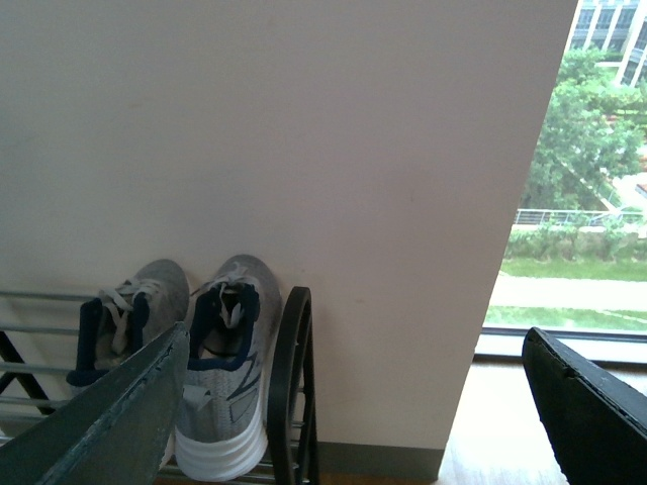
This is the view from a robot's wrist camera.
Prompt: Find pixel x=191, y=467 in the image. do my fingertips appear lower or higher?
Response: The fingertips are higher in the image.

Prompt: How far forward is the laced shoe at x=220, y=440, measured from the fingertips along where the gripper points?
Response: It's 14.4 cm.

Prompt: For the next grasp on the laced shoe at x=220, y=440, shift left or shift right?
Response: It's left for the laced shoe at x=220, y=440.

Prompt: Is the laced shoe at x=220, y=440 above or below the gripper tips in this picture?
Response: The laced shoe at x=220, y=440 appears below the gripper tips in the picture.

